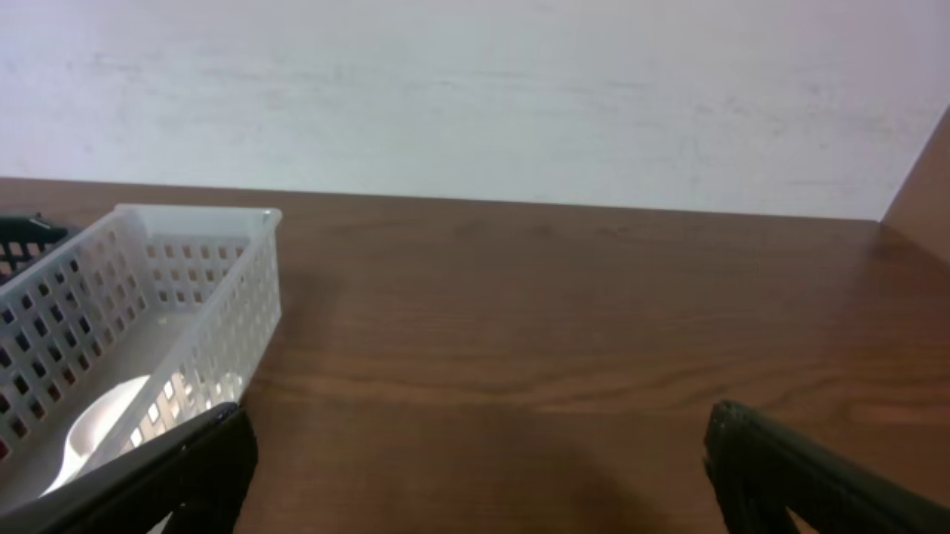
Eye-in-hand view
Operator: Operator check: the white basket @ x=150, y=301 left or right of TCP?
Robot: left
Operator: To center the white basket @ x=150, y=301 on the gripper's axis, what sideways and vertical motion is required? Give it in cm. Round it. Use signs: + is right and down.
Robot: -26, 11
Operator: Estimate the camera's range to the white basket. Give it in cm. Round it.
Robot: 38
